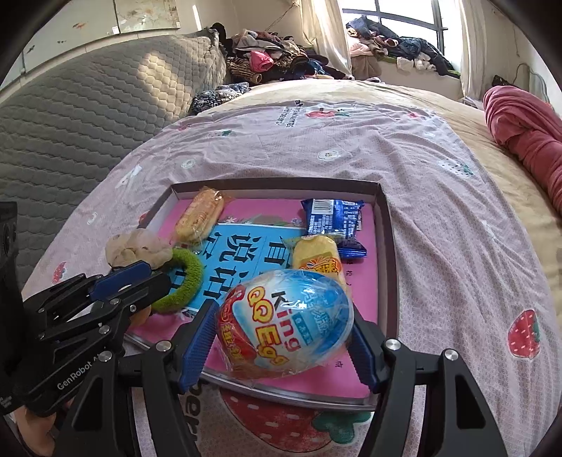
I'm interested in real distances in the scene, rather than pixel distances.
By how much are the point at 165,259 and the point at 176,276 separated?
0.04 metres

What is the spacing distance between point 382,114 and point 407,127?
112 millimetres

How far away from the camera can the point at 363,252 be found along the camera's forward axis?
192 mm

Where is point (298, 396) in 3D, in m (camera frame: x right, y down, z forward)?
(0.014, 0.108, 0.128)

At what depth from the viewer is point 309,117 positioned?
46.2 centimetres

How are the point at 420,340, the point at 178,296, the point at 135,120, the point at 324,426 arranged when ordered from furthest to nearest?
the point at 135,120, the point at 178,296, the point at 420,340, the point at 324,426

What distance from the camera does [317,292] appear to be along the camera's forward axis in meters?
0.09

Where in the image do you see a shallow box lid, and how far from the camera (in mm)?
(386, 225), 194 mm

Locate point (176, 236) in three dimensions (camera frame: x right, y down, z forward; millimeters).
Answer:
(-120, -11, 234)

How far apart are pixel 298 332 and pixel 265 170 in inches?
10.42

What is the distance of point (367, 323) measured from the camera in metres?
0.09

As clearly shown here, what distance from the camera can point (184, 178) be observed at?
360 millimetres

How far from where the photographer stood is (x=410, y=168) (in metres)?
0.27

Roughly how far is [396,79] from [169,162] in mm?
2512

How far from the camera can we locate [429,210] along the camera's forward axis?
0.22 metres

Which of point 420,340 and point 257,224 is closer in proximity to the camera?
point 420,340

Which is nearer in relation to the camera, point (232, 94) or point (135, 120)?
point (135, 120)

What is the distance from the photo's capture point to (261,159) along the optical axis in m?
0.35
